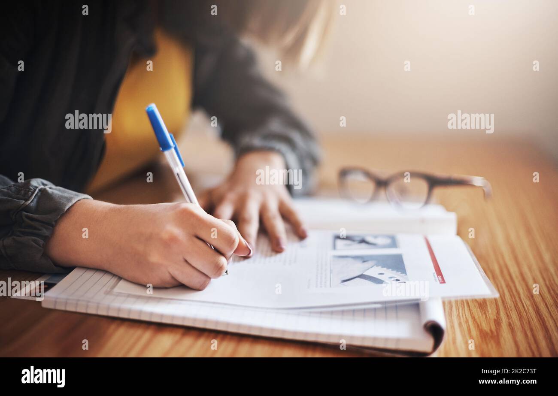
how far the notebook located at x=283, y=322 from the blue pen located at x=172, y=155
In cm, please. That's roughly 15.3 centimeters.
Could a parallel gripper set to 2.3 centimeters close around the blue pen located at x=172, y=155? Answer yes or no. yes
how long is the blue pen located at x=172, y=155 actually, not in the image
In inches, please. It's about 5.4 inches long.
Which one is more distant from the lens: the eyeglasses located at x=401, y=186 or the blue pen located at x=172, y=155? It's the eyeglasses.
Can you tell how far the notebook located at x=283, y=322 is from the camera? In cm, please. Roughly 39.2 centimeters.
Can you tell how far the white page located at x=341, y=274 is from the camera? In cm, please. Maybe 44.3 centimeters.
